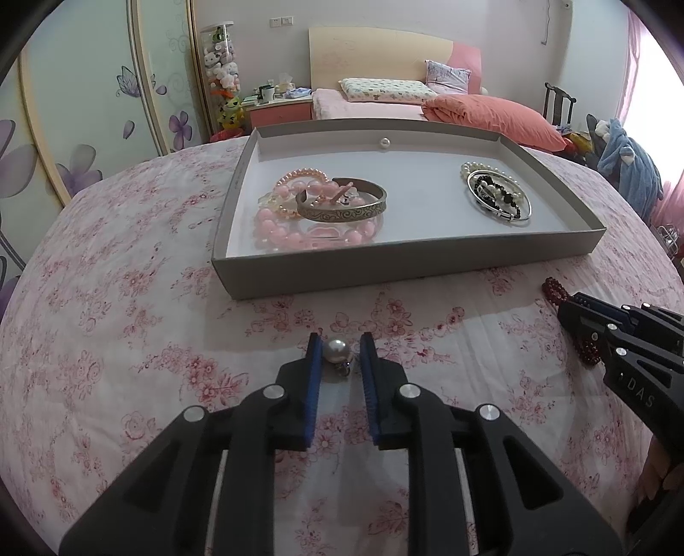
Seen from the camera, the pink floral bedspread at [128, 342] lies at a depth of 12 cm.
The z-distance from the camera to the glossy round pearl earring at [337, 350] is 12 cm.
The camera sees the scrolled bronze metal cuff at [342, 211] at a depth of 16 cm.
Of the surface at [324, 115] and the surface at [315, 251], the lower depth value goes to the surface at [315, 251].
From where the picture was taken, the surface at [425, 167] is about 24 cm away.
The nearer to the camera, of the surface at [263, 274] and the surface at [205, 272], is the surface at [263, 274].
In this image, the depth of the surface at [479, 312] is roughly 14 cm.
